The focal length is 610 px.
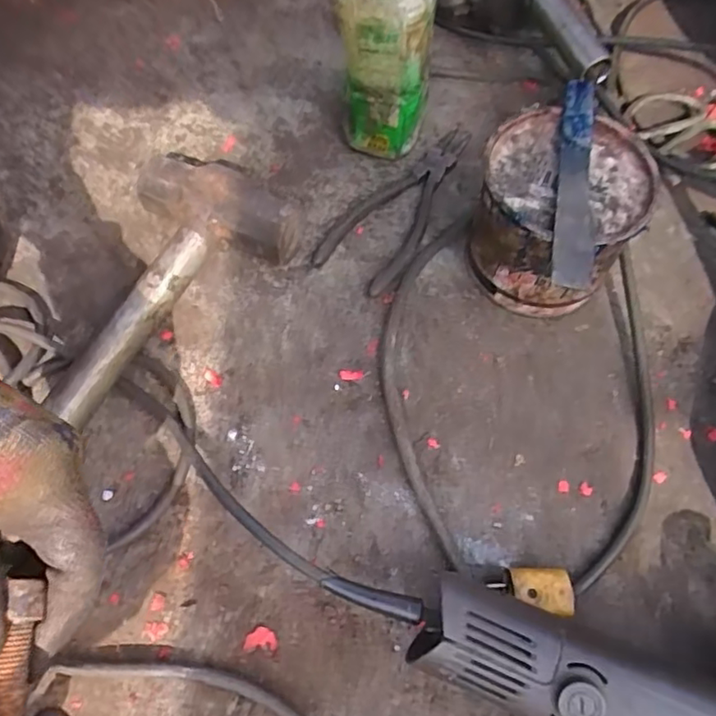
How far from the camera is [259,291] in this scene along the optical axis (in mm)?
502

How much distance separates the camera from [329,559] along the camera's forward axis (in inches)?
16.10

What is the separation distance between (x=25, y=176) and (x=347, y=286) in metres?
0.322

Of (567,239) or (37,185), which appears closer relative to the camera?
(567,239)

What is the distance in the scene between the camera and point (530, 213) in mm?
409

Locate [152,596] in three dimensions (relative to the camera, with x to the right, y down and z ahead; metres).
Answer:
(-0.134, 0.155, 0.395)

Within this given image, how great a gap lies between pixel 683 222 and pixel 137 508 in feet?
1.639

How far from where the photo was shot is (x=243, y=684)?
0.367 meters

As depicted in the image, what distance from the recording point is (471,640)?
32.7 cm

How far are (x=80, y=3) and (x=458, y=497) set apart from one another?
2.206 ft

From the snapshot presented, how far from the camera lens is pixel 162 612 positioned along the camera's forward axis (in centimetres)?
39.0

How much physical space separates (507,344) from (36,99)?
0.515 m

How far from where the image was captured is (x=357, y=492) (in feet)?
1.412

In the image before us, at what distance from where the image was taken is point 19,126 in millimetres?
589

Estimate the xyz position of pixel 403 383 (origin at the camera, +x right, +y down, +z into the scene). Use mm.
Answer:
(35, 19, 473)

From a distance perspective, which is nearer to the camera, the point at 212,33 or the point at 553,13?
the point at 553,13

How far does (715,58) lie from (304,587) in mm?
606

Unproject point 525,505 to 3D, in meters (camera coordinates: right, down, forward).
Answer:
(0.118, 0.104, 0.428)

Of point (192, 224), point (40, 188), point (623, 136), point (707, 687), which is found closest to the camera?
point (707, 687)

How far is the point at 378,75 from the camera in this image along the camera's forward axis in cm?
47.5

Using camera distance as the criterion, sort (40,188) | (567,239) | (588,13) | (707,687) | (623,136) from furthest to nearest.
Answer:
(588,13)
(40,188)
(623,136)
(567,239)
(707,687)

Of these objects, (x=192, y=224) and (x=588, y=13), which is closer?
(x=192, y=224)

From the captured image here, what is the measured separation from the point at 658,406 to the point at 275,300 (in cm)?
30.8
